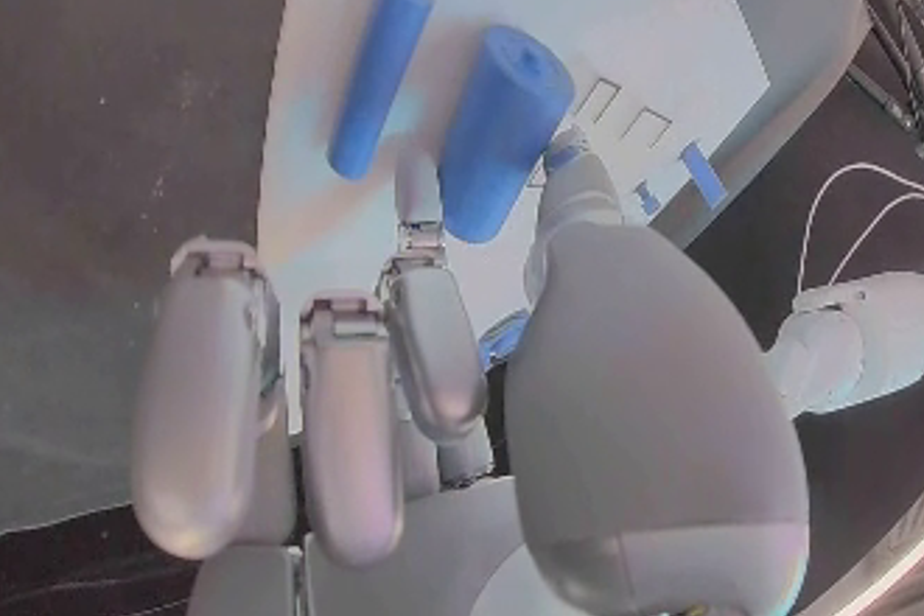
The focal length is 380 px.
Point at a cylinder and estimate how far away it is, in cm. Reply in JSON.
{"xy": [513, 96], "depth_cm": 10.5}
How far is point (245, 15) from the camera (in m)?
0.075
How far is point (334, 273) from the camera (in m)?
0.167
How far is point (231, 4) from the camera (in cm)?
7.1
